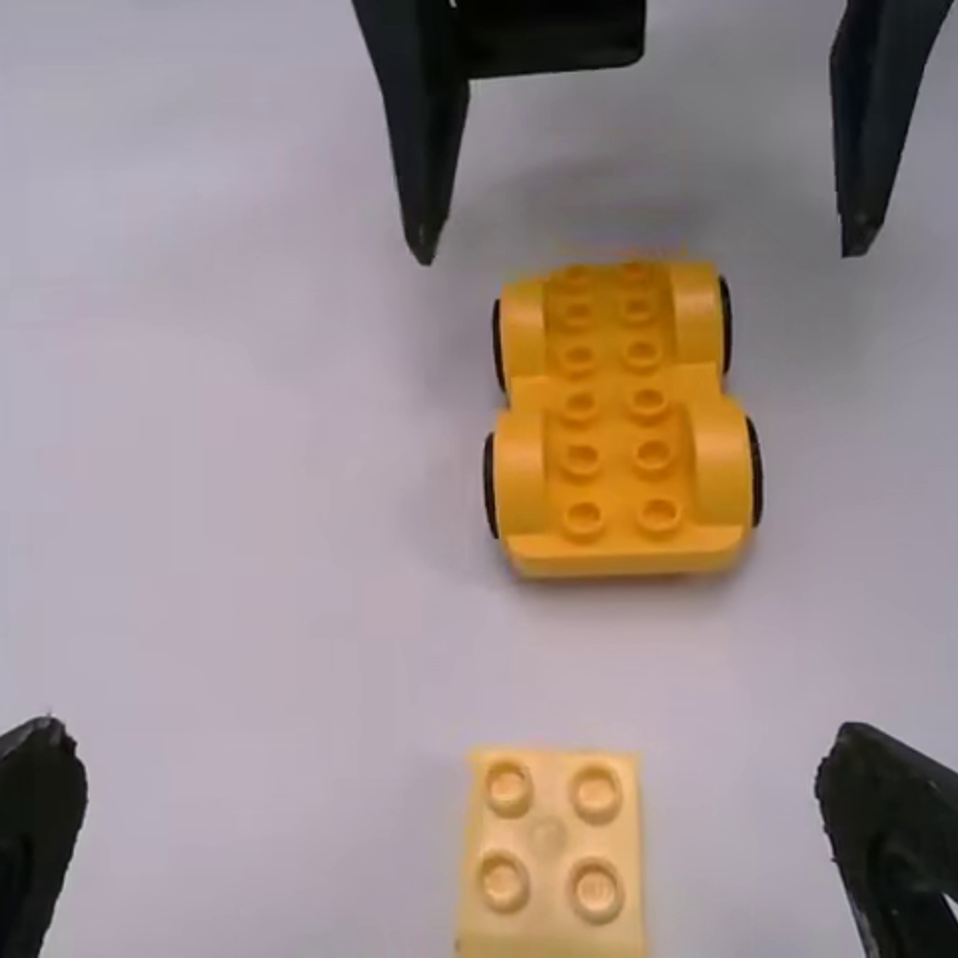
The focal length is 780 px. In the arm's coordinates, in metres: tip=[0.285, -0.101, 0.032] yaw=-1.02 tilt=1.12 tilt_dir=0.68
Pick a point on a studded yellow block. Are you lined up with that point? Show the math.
Studded yellow block: pixel (551, 879)
Where the gripper would land, going straight down: (525, 860)
Error right in the image ≈ 0.005 m
Error up in the image ≈ -0.003 m
Image right, in the arm's axes = (cos(yaw), sin(yaw)) = (cos(-1.02), sin(-1.02)) = (0.523, -0.852)
Image up, in the arm's axes = (-sin(yaw), cos(yaw)) = (0.852, 0.523)
Move = error right × image right + error up × image up = 0.005 × (0.523, -0.852) + (-0.003) × (0.852, 0.523) = (0.000, -0.006) m
New position = tip + move = (0.285, -0.101) + (0.000, -0.006) = (0.285, -0.107) m
Distance to move = √(0.000² + (-0.006)²) = 0.006 m
Lined up (within 0.02 m)? 0.006 < 0.02, so yes
